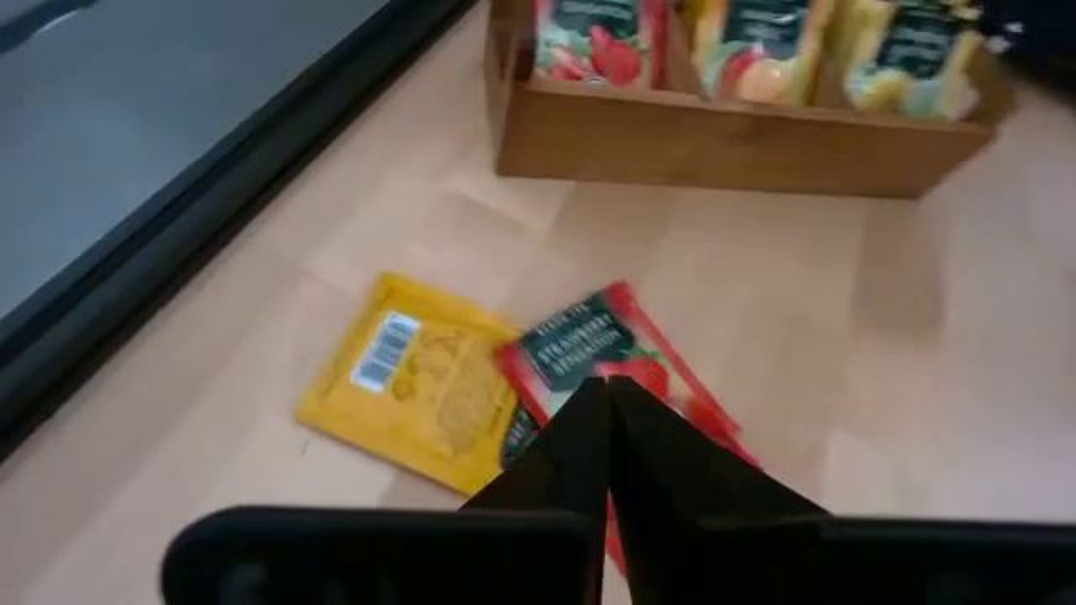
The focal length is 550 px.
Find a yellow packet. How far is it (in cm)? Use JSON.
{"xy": [412, 395], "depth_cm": 18.3}
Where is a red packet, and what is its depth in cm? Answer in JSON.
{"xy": [599, 338], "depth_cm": 21.2}
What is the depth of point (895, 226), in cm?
29.0
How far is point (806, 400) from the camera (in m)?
0.22
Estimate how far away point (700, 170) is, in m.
0.26
